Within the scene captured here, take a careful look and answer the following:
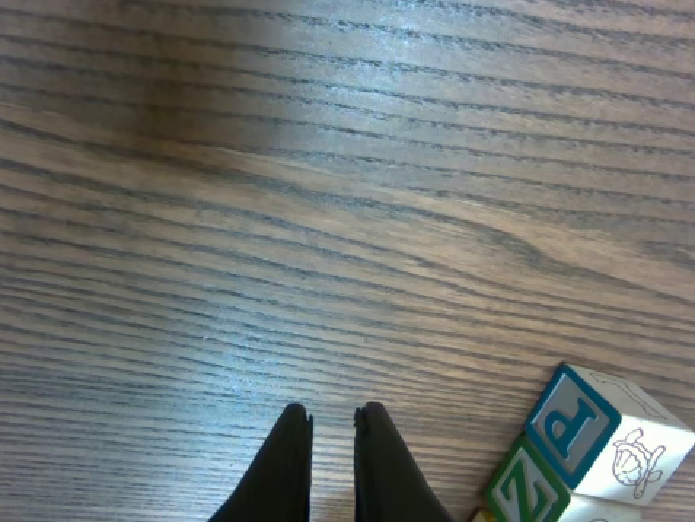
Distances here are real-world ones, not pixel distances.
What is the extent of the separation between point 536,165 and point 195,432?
13.1 centimetres

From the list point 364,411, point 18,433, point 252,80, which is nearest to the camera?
point 364,411

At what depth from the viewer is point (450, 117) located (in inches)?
5.00

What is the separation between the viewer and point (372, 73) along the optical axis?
119 mm

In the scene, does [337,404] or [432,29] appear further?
[337,404]

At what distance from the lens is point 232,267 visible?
13.0 cm

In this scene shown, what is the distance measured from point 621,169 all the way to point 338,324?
0.095 meters

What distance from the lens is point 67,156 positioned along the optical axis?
112 mm

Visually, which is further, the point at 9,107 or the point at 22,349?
the point at 22,349

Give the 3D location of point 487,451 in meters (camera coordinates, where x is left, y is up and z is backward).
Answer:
(-0.051, -0.070, -0.175)

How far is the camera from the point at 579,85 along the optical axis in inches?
5.14

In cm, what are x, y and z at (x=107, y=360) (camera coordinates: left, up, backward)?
(6.9, -2.9, -13.3)

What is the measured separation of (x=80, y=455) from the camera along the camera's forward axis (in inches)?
5.62

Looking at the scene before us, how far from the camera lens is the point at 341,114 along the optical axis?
12.1cm

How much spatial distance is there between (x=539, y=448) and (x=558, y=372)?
0.026m

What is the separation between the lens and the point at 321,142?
0.123 meters

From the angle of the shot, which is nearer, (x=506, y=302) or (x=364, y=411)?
(x=364, y=411)

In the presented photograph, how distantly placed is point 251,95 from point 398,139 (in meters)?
0.040

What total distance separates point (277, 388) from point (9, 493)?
0.091 meters

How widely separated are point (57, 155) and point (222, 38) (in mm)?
49

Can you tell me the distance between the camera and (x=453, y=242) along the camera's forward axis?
0.462ft

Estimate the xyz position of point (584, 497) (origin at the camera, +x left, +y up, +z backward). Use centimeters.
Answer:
(-7.3, -7.3, -14.7)

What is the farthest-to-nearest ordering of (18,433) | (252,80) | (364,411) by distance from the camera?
(18,433) → (252,80) → (364,411)
